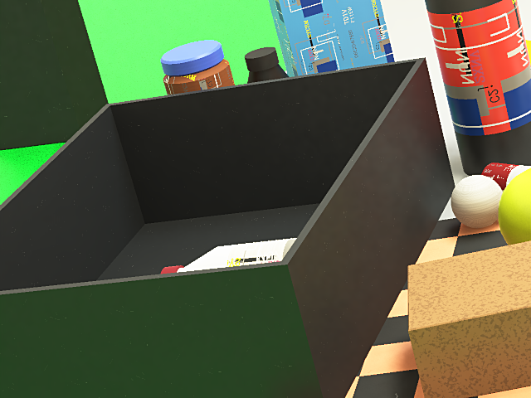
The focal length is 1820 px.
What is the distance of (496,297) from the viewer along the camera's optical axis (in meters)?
1.197

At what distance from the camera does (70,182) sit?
5.037 feet

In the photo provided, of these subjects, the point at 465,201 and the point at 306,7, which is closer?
the point at 465,201

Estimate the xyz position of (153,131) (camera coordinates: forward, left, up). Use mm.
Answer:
(1619, 100, 60)

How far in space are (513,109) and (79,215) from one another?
14.95 inches

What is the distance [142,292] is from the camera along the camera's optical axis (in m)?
1.215

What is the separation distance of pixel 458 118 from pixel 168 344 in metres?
0.437

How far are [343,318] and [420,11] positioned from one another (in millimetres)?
910

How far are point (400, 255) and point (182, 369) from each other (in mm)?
240

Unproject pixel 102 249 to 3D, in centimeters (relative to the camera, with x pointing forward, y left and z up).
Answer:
(157.7, 14.2, -4.4)

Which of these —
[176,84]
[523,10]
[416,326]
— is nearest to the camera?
[416,326]

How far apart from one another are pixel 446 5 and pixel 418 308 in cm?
38.2

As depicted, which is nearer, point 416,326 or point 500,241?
point 416,326

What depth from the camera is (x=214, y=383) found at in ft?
4.026

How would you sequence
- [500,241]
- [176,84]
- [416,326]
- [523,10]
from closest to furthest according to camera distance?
1. [416,326]
2. [500,241]
3. [176,84]
4. [523,10]

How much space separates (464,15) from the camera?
59.31 inches

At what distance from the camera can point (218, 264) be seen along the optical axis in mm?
1394

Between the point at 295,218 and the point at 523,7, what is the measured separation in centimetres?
55.9

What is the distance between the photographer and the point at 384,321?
52.82 inches

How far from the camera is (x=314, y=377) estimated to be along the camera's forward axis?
1201mm

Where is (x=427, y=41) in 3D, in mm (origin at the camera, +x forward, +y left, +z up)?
(1989, -178, 173)

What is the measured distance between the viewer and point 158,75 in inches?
188.98
